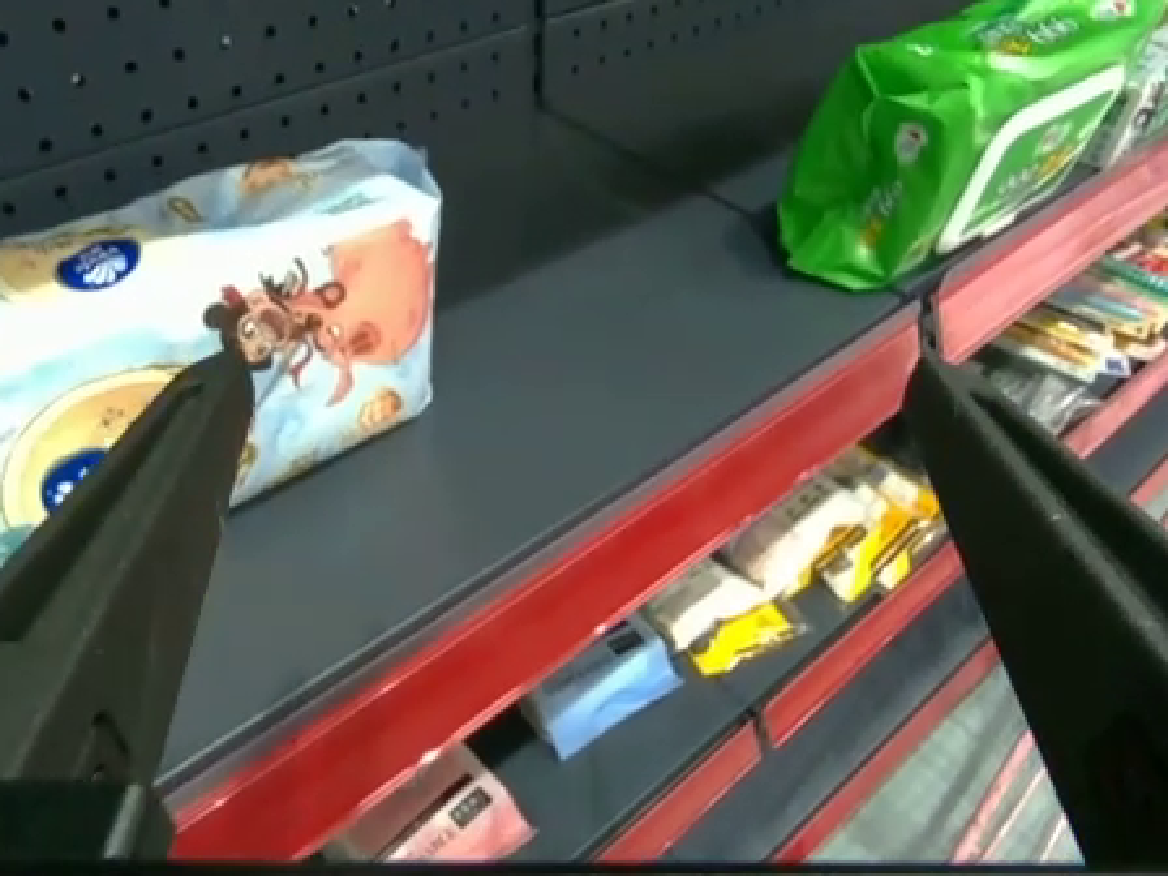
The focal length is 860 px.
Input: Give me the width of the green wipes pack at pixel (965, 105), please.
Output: That'd be about 10.5 centimeters.
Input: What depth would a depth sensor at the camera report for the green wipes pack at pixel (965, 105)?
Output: I'd say 35.0 centimeters.
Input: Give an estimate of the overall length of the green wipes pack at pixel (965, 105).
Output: My estimate is 19.9 centimeters.
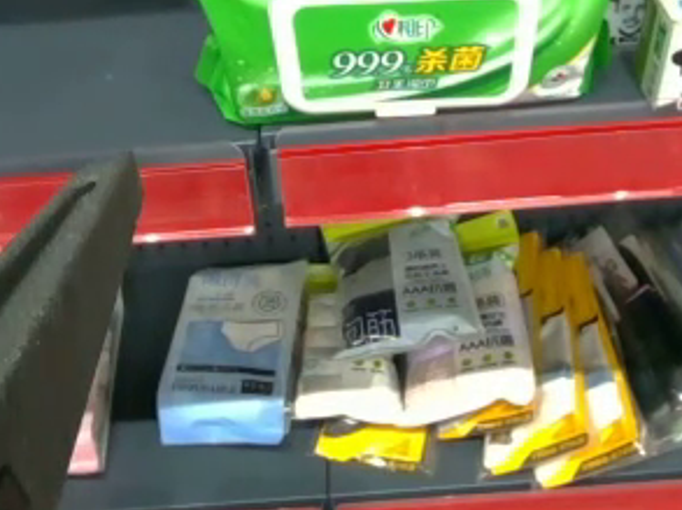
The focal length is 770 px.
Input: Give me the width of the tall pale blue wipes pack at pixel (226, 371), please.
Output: That'd be about 11.8 centimeters.
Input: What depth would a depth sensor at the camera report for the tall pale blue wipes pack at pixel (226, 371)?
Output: I'd say 72.6 centimeters.
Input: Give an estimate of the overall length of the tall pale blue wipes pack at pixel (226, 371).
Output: My estimate is 17.3 centimeters.
